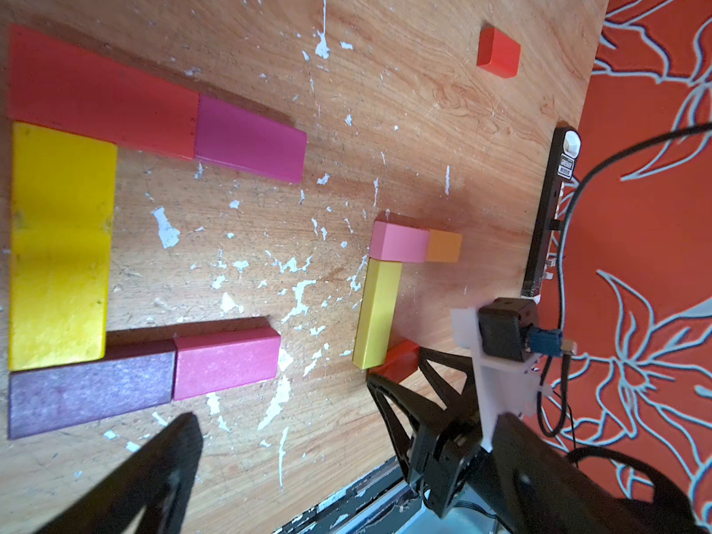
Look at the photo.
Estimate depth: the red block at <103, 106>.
11.3 cm
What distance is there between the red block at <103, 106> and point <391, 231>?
18.5 cm
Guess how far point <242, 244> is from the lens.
17.8 cm
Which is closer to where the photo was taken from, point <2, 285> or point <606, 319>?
point <2, 285>
